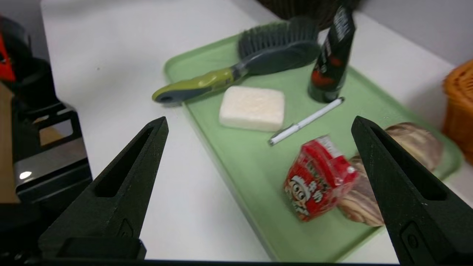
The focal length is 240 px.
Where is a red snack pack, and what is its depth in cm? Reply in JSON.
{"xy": [322, 174], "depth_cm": 19.5}
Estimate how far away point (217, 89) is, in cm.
34.9
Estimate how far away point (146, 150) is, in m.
0.10
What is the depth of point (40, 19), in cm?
55.3
